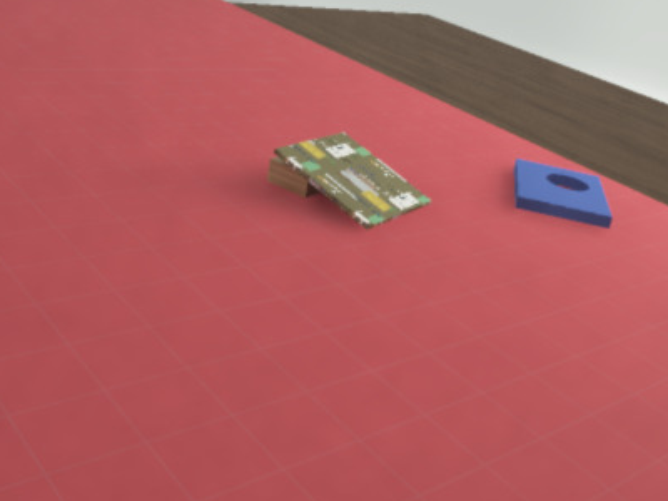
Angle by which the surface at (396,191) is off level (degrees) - 16 degrees
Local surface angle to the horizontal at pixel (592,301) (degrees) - 0 degrees
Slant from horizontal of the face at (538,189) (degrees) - 0 degrees
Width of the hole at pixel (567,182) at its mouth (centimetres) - 3.6 cm
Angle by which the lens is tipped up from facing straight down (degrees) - 65 degrees
